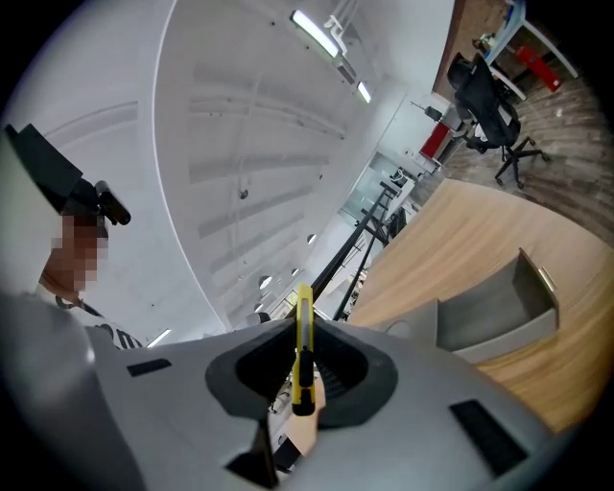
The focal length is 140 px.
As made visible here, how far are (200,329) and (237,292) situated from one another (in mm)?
2011

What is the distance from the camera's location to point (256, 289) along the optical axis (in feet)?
21.262

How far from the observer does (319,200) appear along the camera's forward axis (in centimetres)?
659.1

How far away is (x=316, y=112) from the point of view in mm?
2825

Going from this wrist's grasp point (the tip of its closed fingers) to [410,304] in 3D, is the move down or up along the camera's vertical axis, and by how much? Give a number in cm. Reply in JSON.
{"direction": "down", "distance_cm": 11.7}

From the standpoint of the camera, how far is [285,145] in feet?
10.227

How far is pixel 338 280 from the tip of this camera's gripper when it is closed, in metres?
8.607

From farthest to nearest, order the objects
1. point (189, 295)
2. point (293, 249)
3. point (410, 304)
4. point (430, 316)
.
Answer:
point (293, 249), point (189, 295), point (410, 304), point (430, 316)

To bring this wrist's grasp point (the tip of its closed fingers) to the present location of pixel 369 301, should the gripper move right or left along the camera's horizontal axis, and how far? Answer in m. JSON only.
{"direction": "right", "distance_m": 0.317}

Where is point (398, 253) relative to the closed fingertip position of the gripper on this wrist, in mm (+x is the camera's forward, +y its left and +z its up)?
(622, -520, 21)

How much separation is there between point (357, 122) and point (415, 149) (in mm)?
2289

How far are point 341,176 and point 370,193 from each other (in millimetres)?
1895

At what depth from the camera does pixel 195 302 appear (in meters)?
3.843

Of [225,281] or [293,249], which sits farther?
[293,249]

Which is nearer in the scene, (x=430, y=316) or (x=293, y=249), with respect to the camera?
(x=430, y=316)

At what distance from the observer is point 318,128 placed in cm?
340.2

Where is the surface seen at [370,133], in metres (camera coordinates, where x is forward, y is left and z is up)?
(4.110, -2.279, 4.052)

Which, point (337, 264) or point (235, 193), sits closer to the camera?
point (337, 264)

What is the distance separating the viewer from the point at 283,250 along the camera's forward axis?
6.767 metres

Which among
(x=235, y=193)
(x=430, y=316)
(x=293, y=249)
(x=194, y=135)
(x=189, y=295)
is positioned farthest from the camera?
(x=293, y=249)

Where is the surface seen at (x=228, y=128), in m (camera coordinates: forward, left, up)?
(1.815, 1.278, 1.980)

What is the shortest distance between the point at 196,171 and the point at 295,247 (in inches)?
230.52

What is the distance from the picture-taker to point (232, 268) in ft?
14.989

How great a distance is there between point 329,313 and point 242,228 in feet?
23.431

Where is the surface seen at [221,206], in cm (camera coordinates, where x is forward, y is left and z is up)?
(289.9, 189.8, 92.1)

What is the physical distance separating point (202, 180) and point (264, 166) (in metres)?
1.479

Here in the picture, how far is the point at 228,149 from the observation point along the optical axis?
212.2cm
